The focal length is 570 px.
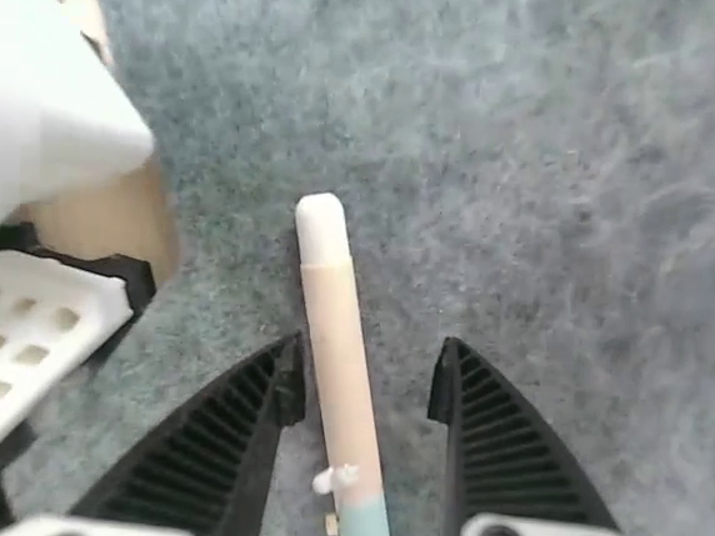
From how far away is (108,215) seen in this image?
144mm

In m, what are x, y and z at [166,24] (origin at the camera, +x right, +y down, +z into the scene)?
(-0.045, -0.058, 0.132)

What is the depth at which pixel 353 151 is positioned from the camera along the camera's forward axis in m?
0.140

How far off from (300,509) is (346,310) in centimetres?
5.7

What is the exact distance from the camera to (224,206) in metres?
0.139

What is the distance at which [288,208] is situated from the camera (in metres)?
0.140

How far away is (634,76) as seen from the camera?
0.142 meters

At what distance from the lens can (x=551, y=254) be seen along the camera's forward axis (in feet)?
0.480

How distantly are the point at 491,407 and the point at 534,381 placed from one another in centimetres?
4.7

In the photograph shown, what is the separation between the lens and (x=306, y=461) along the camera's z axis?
0.148 meters

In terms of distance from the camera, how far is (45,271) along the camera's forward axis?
129 mm

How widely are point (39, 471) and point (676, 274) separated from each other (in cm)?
17.0

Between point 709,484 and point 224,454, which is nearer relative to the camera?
point 224,454

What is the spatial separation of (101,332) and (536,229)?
108 millimetres

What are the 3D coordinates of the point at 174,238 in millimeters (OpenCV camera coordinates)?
(-47, -8, 144)

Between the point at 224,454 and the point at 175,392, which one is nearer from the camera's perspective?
the point at 224,454

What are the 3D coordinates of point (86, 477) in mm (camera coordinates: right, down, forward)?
(-70, 54, 144)

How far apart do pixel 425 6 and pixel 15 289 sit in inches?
4.55

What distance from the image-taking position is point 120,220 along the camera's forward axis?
0.144 meters

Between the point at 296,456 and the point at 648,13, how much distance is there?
0.141 metres
